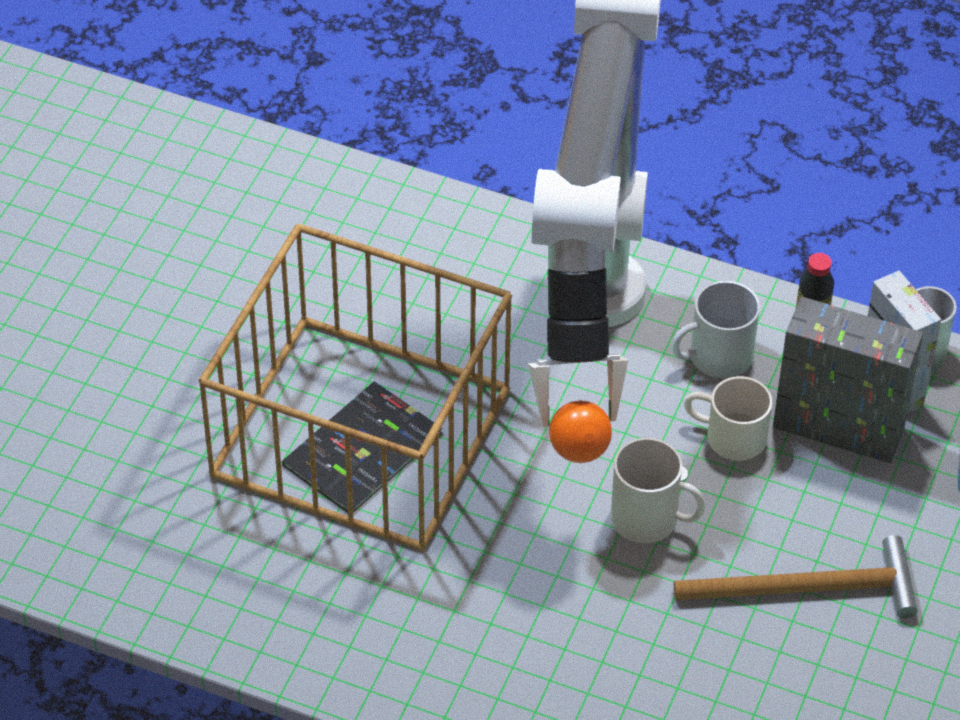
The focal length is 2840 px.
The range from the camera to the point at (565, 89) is 17.5 ft.
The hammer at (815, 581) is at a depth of 11.8 ft.
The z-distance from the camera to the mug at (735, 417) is 12.4 ft.
